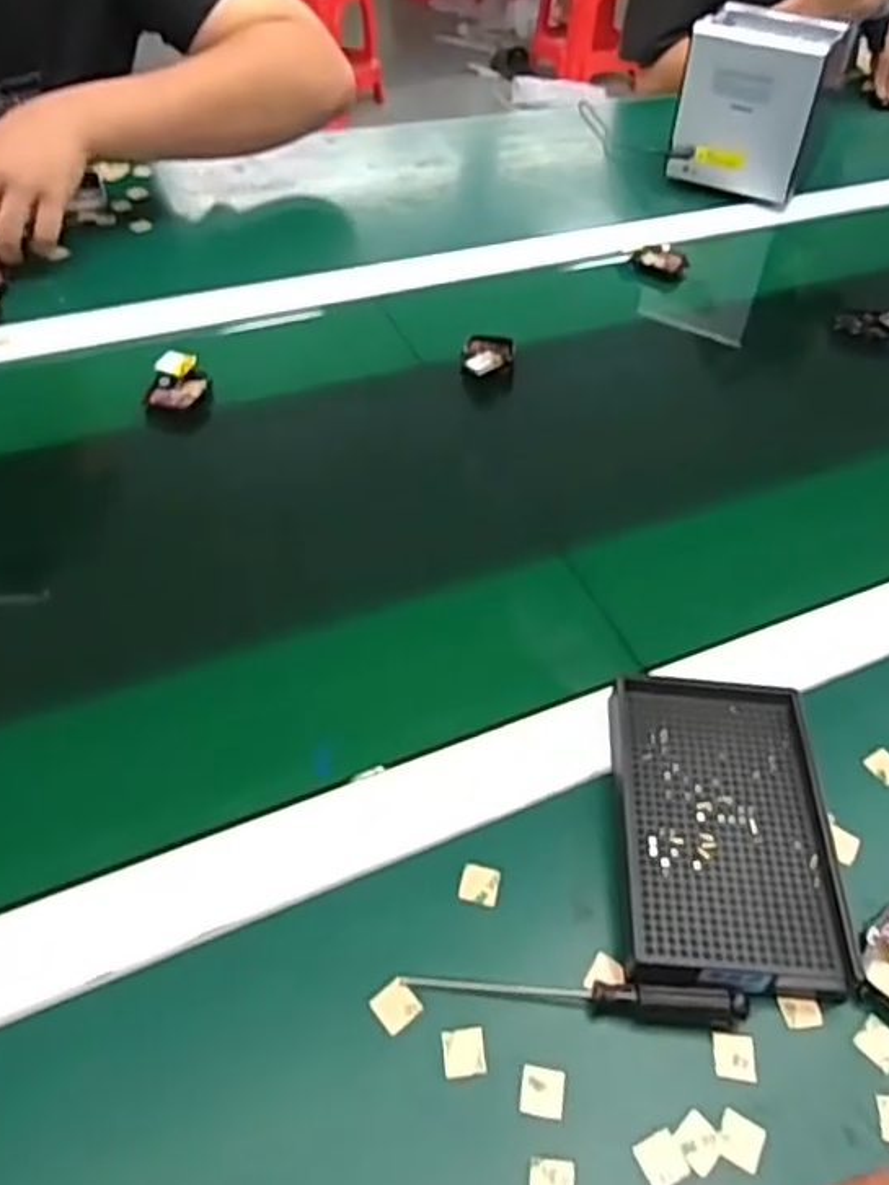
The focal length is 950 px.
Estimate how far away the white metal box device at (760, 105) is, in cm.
93.1
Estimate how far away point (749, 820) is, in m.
0.410
